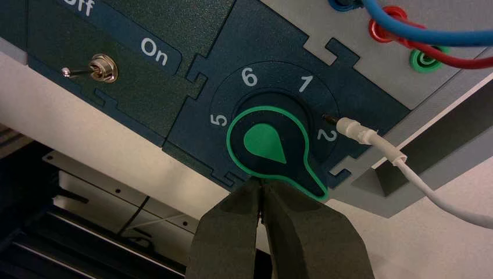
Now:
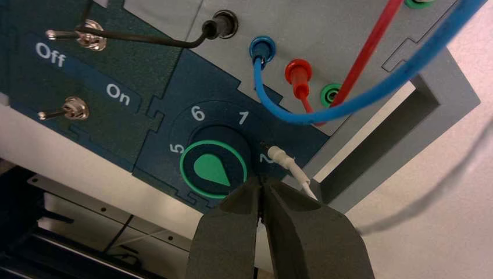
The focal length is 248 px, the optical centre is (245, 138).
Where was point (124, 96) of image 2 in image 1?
[161, 54]
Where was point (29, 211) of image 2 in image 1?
[46, 188]
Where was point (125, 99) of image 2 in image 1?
[162, 58]
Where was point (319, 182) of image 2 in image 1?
[374, 168]
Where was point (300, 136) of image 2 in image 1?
[373, 108]
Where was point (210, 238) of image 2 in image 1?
on the gripper
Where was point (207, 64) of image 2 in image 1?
[268, 13]
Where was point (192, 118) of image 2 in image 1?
[241, 83]
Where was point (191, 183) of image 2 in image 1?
[237, 159]
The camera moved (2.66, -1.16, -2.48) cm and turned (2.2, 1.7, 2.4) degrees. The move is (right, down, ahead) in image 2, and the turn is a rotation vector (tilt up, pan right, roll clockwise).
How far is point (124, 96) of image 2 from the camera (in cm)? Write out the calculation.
Same point in image 1: (161, 54)
Lens distortion: small
With the camera's turn undone = (161, 54) rotated by (-2.2, -1.7, -2.4) degrees = (151, 67)
Shift in y = 67 - 96 = -29 px
Pixels from centre = 67 - 138 = -71 px
Depth = (focal length * move down - pixels from centre * move ahead) / shift = (248 * (-1.16) - (-71) * (-2.48)) / (-29) = (-287.68 - 176.08) / (-29) = -463.76 / (-29) = 16.0 cm
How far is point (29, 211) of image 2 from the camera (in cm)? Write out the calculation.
Same point in image 1: (46, 188)
Lens distortion: small
With the camera's turn undone = (46, 188) rotated by (-2.2, -1.7, -2.4) degrees = (34, 208)
Shift in x = 34 - 29 = 5 px, too small to triangulate
Depth by eye: about 39.4 cm
